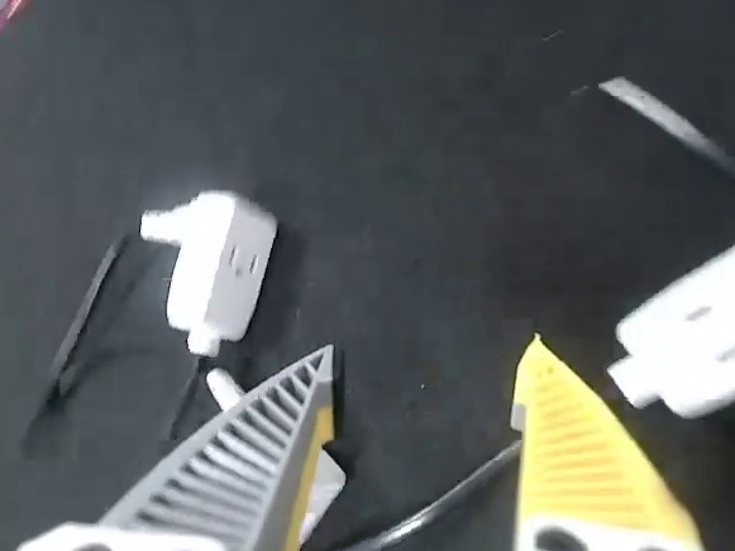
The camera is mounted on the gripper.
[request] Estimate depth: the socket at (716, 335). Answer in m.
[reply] It's roughly 0.138 m from the lens.
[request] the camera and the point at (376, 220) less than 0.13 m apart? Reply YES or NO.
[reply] NO
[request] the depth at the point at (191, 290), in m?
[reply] It's about 0.218 m away.
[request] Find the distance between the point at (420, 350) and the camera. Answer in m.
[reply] Depth: 0.198 m.
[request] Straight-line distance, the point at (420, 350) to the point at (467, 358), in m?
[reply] roughly 0.017 m
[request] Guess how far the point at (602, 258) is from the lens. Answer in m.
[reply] Around 0.175 m.
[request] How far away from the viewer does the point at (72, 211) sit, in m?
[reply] Somewhere near 0.312 m.
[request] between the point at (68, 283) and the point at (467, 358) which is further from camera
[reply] The point at (68, 283) is farther.
